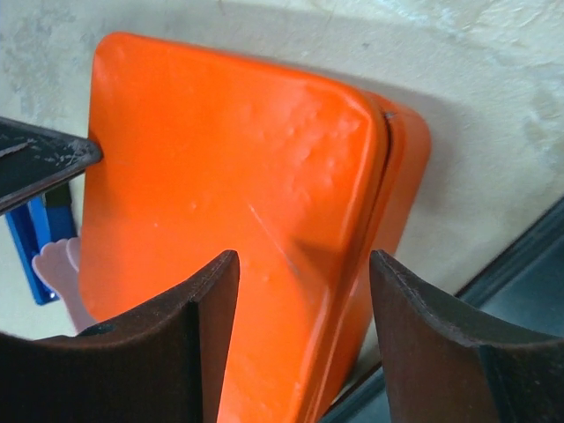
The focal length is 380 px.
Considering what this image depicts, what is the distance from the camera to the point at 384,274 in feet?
0.387

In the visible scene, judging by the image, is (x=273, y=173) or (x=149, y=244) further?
(x=149, y=244)

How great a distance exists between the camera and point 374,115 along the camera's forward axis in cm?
13.6

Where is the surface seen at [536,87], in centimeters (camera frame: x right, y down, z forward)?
(11.4, -5.6, 16.4)

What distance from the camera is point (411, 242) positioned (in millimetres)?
204

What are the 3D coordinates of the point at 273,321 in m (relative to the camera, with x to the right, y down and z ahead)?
(-0.004, 0.050, 0.175)

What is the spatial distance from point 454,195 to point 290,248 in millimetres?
91

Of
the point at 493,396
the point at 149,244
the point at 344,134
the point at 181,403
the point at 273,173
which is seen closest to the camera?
the point at 493,396

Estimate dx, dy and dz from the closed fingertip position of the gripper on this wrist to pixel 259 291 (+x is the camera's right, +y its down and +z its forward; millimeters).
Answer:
(-19, 19, 29)

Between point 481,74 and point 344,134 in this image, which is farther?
point 481,74

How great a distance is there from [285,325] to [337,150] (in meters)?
0.081

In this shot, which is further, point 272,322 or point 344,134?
point 272,322

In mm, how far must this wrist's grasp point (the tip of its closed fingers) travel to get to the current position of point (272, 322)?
44

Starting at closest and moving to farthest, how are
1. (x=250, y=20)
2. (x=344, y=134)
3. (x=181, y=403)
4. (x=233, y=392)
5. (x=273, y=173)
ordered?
(x=181, y=403)
(x=344, y=134)
(x=273, y=173)
(x=233, y=392)
(x=250, y=20)

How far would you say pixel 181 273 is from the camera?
20.8 centimetres

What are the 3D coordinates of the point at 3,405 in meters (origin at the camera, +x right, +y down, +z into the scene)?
(-0.028, 0.020, 0.040)

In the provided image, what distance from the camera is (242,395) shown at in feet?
0.632

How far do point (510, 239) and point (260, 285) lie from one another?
0.401 ft

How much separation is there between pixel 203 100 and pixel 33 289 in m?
0.290

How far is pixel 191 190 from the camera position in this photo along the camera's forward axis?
0.642 ft

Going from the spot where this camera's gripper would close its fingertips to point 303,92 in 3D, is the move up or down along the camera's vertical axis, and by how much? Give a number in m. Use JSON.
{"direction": "up", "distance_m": 0.064}

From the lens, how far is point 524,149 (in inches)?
6.67

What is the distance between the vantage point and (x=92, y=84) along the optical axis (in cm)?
23.0

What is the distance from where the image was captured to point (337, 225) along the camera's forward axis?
149 millimetres

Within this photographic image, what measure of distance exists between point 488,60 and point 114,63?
19.4 centimetres

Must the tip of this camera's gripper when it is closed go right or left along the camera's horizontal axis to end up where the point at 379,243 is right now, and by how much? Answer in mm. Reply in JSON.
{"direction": "right", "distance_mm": 34}

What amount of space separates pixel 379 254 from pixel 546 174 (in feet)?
0.321
